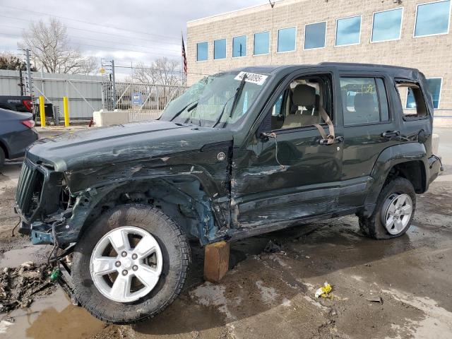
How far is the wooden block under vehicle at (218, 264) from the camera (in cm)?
332.2
